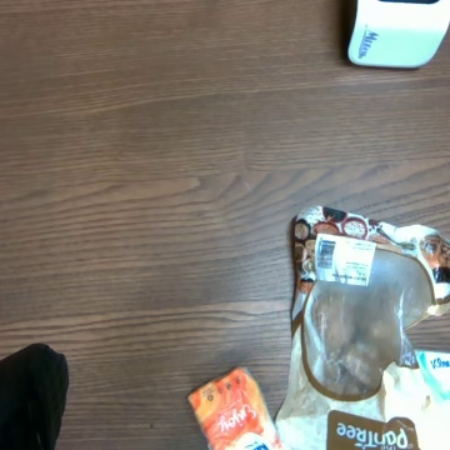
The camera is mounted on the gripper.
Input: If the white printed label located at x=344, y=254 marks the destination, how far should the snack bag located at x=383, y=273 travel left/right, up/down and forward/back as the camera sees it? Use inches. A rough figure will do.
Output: 1in left; 1in up; 1in forward
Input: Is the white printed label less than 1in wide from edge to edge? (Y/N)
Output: N
